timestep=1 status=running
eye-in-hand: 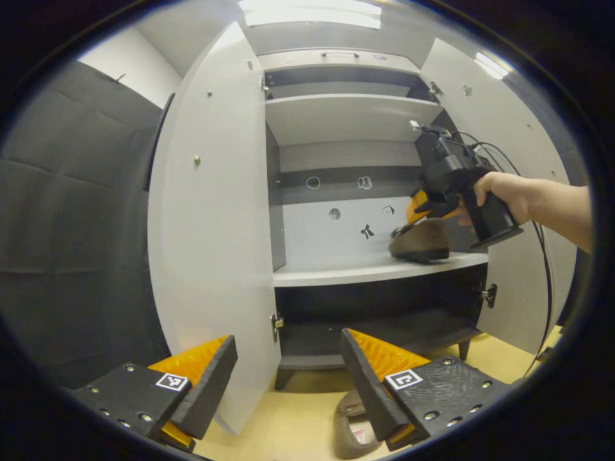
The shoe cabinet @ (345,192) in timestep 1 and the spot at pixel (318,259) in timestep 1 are 25 cm apart.
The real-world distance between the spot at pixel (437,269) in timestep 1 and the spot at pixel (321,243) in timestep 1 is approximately 37 cm.
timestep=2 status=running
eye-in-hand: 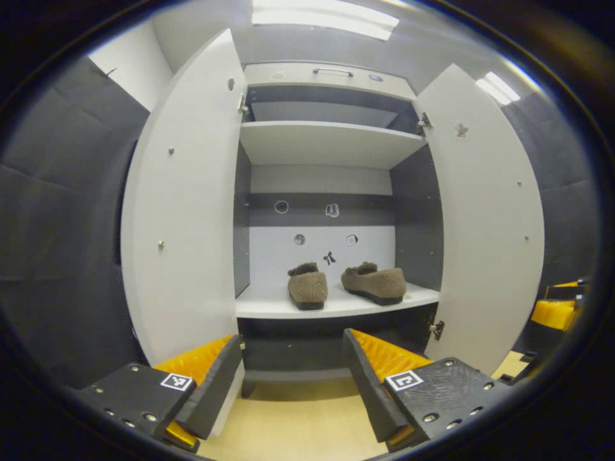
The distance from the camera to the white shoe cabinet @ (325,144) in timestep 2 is 55 cm.
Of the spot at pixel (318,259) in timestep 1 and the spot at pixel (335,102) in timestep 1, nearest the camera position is the spot at pixel (335,102) in timestep 1.
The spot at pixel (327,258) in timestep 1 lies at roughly 61 cm from the camera.
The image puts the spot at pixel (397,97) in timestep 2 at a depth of 46 cm.
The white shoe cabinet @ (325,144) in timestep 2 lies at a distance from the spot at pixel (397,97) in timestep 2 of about 31 cm.
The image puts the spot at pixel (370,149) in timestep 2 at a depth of 55 cm.
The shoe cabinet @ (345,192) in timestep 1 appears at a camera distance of 63 cm.
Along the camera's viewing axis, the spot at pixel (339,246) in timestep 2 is 68 cm out.
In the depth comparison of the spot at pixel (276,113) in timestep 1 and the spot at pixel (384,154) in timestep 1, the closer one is the spot at pixel (276,113) in timestep 1.
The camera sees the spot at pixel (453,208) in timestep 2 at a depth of 38 cm.
